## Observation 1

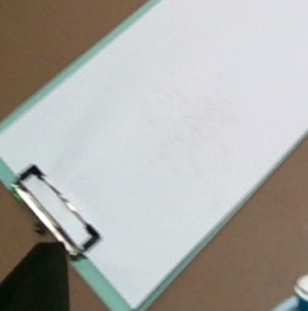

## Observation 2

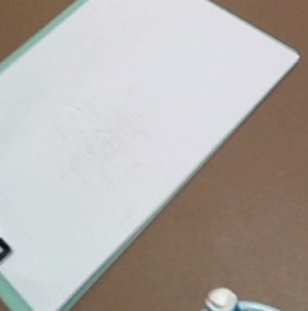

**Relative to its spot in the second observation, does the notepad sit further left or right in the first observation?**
right

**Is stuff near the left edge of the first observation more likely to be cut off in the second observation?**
yes

